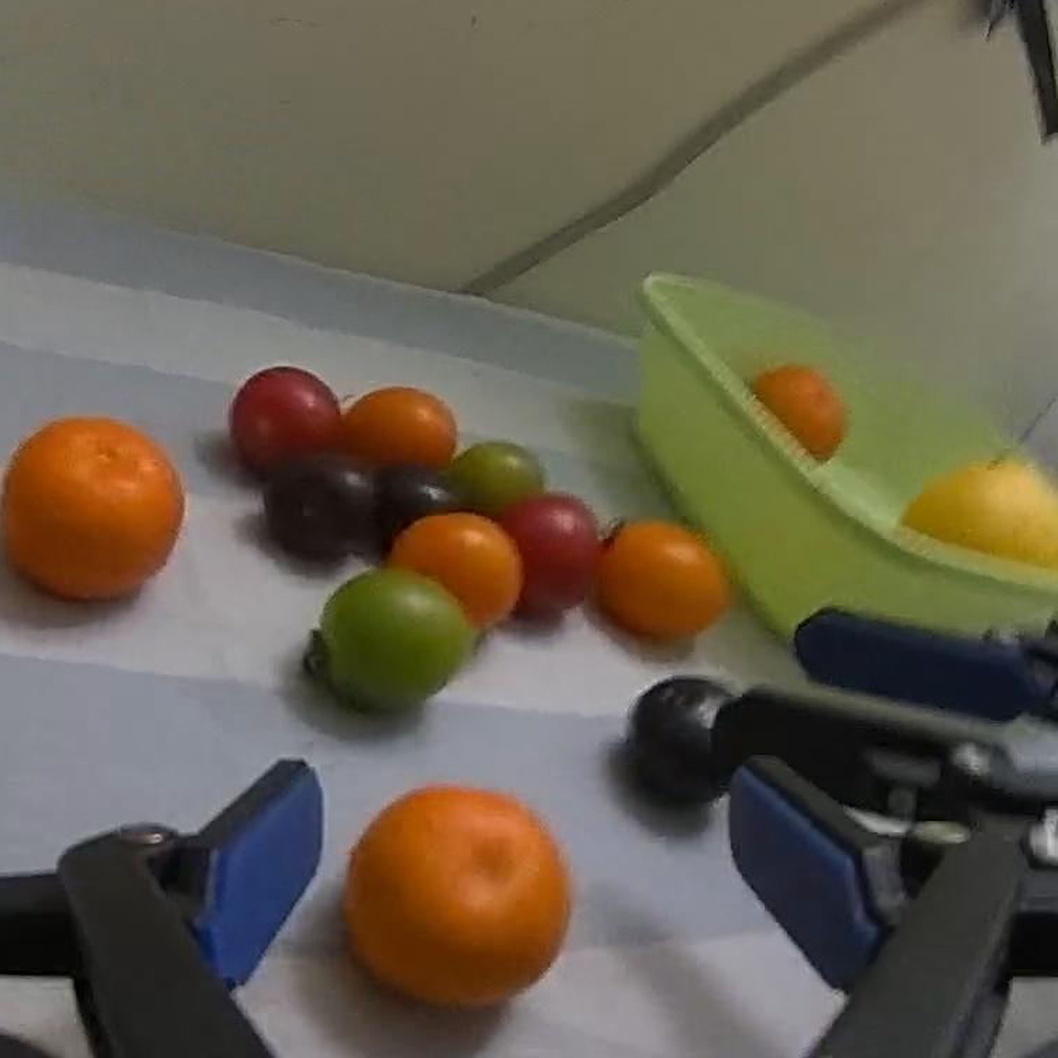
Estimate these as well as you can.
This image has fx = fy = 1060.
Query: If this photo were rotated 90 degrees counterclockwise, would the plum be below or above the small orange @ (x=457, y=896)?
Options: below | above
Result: above
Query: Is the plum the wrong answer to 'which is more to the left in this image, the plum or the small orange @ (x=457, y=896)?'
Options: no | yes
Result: yes
